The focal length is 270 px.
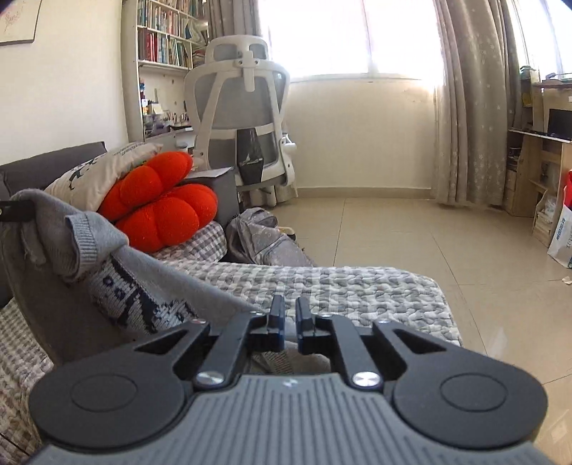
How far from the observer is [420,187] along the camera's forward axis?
6.928ft

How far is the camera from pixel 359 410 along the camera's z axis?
45 millimetres

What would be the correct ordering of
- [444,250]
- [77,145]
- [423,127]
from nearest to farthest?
[77,145] → [444,250] → [423,127]

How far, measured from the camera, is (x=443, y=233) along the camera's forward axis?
150.1 cm

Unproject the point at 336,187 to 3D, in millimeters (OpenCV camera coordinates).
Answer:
(432, -439, 2310)

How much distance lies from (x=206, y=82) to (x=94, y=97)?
0.754 metres

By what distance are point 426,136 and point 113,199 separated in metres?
2.238

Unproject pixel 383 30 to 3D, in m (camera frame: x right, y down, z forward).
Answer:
(0.811, -1.752, 1.640)

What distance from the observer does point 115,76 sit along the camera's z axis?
3.711 feet

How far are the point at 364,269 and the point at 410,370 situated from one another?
463 mm

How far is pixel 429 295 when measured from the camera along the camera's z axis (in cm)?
39.2

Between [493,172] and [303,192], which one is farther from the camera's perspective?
[303,192]

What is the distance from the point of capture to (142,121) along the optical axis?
1.325m

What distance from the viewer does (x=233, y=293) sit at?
466mm

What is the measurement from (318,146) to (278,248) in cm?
150.7

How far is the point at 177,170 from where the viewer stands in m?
0.734

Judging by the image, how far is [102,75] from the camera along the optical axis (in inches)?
40.50

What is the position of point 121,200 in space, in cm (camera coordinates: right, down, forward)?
(-48.1, -10.6, 65.6)

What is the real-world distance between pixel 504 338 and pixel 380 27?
2356mm

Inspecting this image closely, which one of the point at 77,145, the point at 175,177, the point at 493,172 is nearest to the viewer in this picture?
the point at 175,177

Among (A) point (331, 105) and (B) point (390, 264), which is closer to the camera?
(B) point (390, 264)

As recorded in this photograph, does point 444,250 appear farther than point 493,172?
No

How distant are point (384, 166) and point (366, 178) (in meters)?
0.195
